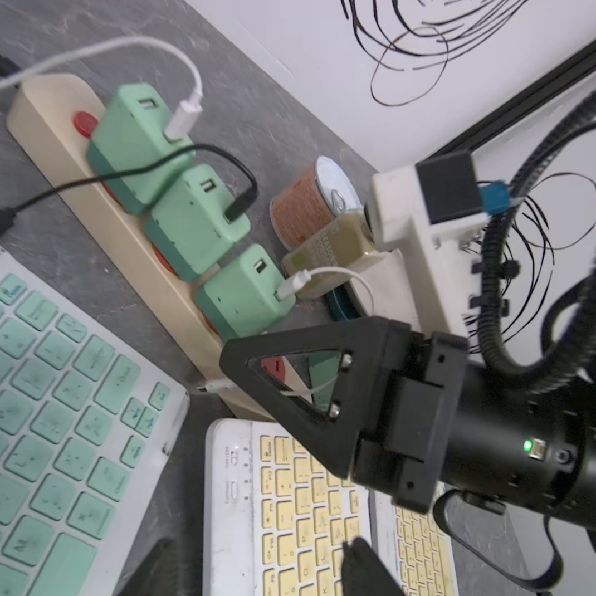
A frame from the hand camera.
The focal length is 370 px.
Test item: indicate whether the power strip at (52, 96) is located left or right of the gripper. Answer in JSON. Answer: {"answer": "left"}
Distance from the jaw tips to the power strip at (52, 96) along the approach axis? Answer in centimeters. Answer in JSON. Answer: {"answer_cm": 17.4}
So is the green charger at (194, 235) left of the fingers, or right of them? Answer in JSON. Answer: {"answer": "left"}
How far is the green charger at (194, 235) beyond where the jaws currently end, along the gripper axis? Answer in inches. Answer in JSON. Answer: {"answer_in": 5.3}
